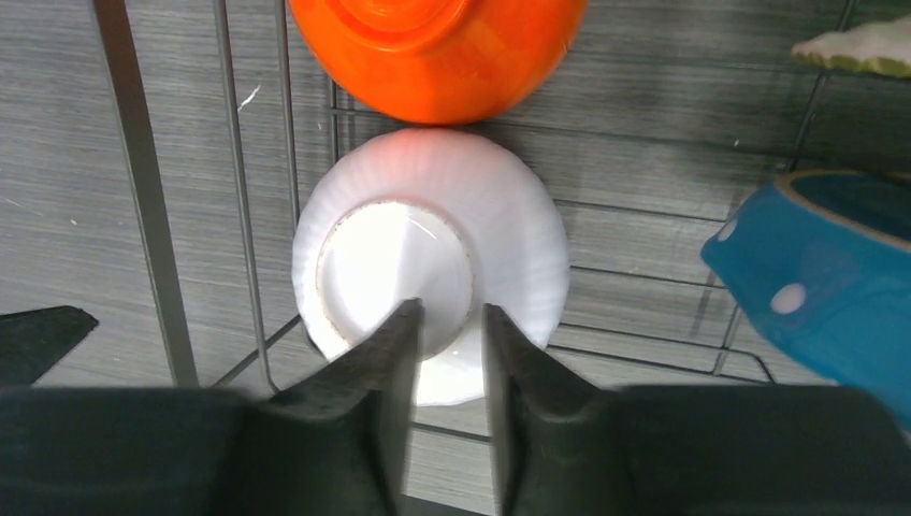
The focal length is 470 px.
**Question:** Which is positioned closer to the gripper's fingertips, the dish rack at (162, 290) or the white bowl at (431, 225)?
A: the dish rack B: the white bowl
**Answer:** B

**Question:** Getting the dish rack at (162, 290) to the orange bowl at (440, 61) means moving it which way on screen, right or left?
A: right B: left
**Answer:** A

**Question:** quick one: in the image, would the white bowl at (431, 225) go down or up to get to the orange bowl at (440, 61)?
A: down B: up
**Answer:** B

